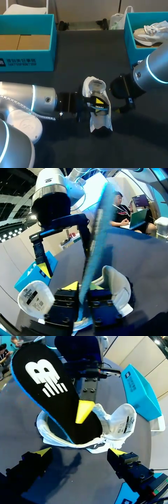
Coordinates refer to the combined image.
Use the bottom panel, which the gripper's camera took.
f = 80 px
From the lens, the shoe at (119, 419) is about 0.152 m away.
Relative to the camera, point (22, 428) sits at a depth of 0.184 m.
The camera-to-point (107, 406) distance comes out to 0.331 m.
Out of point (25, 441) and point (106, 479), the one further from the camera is point (106, 479).
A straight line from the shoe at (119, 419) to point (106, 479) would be 0.238 m long.
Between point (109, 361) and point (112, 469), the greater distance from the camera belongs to point (109, 361).
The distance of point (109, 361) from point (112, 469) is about 0.853 m.
